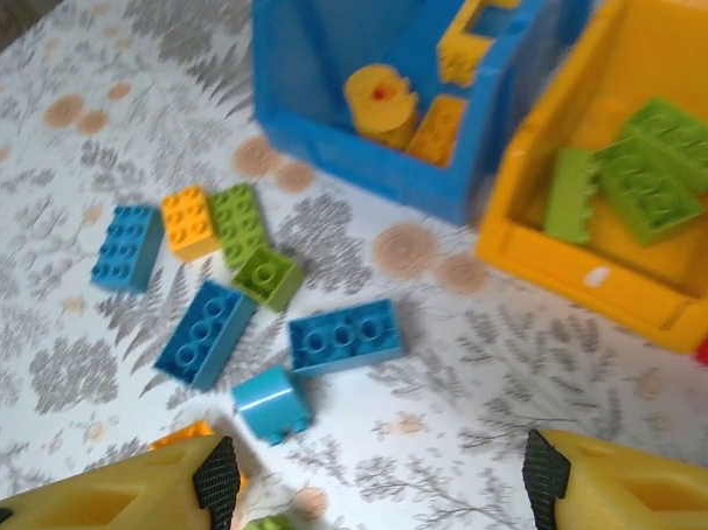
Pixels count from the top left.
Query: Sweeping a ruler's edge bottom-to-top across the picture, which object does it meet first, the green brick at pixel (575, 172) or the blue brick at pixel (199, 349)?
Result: The blue brick
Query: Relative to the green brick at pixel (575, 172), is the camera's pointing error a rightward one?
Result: No
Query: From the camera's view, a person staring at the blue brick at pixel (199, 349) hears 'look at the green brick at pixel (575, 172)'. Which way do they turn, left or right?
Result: Right
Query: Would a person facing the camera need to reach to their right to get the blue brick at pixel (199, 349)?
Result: Yes
